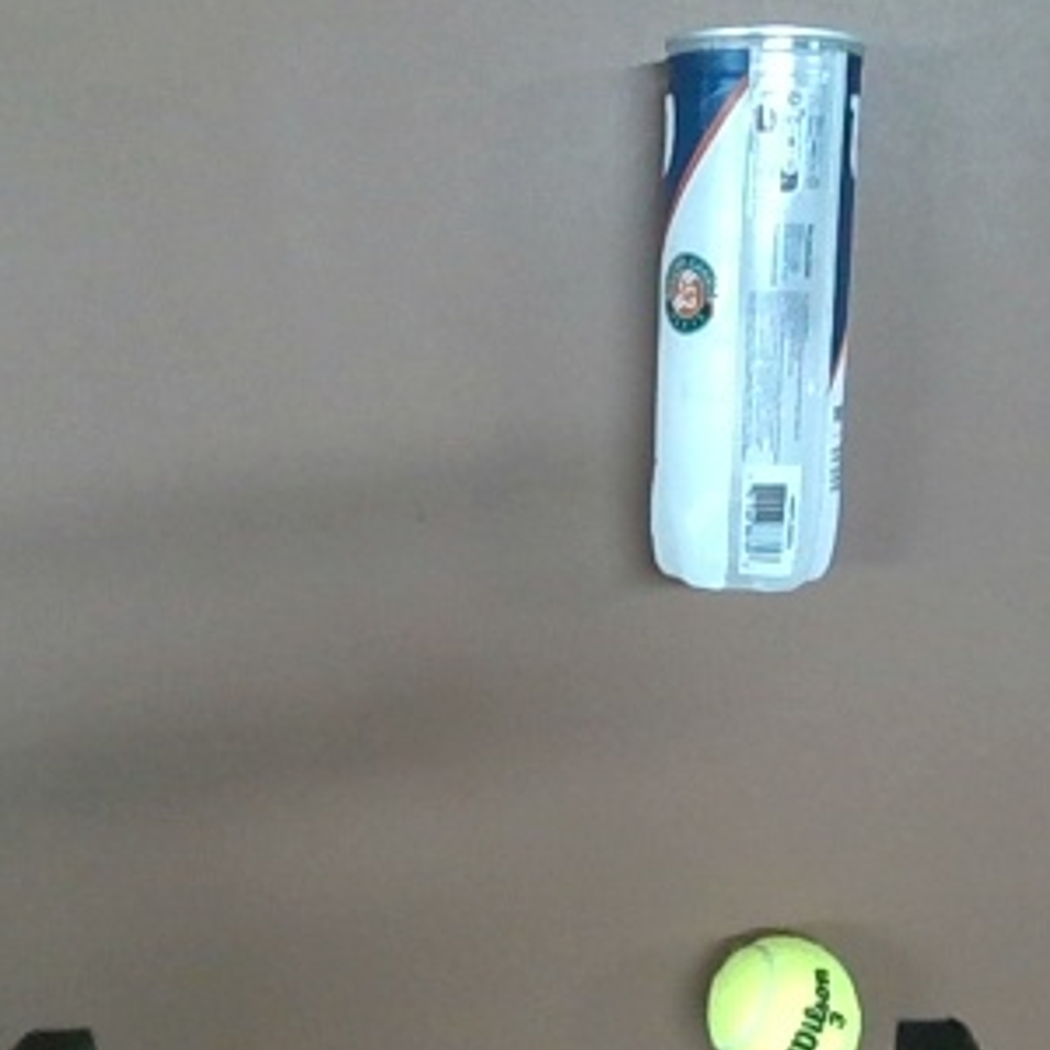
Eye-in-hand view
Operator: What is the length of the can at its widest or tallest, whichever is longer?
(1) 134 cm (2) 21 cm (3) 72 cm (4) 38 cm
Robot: 2
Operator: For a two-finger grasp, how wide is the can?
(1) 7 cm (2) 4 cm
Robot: 1
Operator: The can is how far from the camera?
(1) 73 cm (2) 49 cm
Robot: 2
